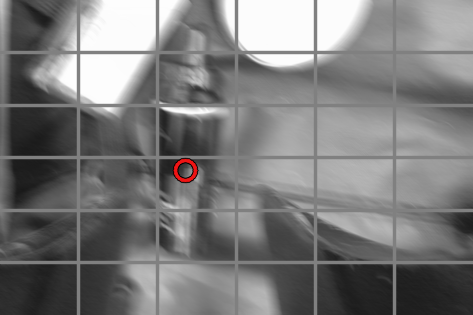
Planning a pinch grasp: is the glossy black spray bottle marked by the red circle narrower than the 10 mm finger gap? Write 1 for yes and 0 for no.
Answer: 0
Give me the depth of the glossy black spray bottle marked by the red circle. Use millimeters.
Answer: 159 mm
